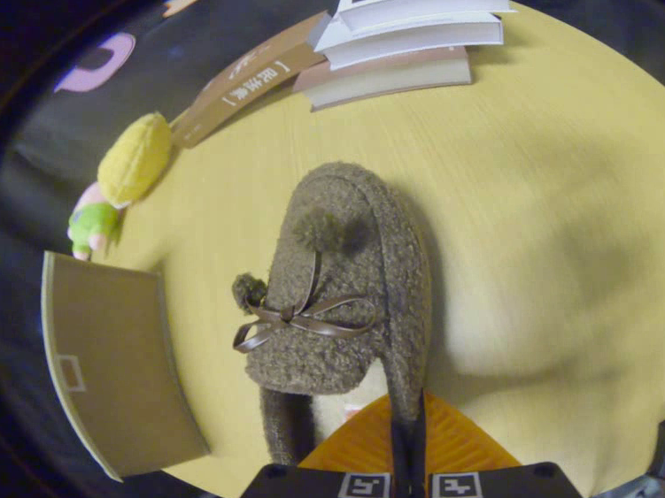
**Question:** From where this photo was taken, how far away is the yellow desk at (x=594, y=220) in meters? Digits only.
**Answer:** 0.124

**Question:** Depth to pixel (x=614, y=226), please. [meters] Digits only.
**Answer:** 0.115

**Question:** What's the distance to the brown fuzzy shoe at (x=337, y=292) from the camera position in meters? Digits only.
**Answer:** 0.124

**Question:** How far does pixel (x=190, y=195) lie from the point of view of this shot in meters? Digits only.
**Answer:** 0.353

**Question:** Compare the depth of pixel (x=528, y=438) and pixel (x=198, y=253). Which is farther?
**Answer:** pixel (x=198, y=253)

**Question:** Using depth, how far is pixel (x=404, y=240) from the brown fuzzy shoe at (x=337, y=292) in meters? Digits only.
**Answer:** 0.041

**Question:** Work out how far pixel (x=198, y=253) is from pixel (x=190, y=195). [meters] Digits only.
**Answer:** 0.106

